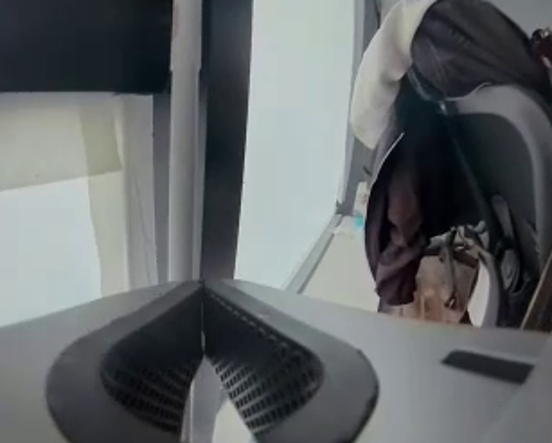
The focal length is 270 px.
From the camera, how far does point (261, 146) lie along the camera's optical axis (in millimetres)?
580

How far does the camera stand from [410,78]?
403 millimetres

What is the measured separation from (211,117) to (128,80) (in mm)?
75

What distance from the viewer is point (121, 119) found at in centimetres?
21.9

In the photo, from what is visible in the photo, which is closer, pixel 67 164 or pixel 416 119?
pixel 67 164

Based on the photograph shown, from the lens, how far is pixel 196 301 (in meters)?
0.11

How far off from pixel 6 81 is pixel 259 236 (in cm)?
65.5

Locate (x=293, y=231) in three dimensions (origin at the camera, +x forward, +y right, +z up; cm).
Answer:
(104.0, 6.6, -3.6)

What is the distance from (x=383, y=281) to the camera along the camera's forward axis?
2.527ft

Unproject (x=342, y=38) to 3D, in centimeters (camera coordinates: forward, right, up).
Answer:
(116.1, 37.6, 85.4)

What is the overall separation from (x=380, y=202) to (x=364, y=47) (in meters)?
1.32

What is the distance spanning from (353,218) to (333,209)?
0.15m

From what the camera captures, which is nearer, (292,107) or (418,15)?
(418,15)

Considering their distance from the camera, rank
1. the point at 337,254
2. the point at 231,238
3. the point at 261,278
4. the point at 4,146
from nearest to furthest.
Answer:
the point at 4,146, the point at 231,238, the point at 261,278, the point at 337,254

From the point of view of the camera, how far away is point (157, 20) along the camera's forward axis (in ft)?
0.53

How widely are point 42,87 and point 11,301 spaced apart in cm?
20.5

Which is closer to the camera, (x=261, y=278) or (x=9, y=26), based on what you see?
(x=9, y=26)

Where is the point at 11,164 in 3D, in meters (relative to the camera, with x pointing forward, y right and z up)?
(0.144, -0.201, 0.031)

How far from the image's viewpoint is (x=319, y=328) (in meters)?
0.08

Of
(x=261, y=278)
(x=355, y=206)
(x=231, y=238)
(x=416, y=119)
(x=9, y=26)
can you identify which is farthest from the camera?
(x=355, y=206)

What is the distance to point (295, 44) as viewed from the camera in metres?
0.62

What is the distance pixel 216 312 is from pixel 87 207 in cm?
20.5

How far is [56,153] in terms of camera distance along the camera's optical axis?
177 millimetres
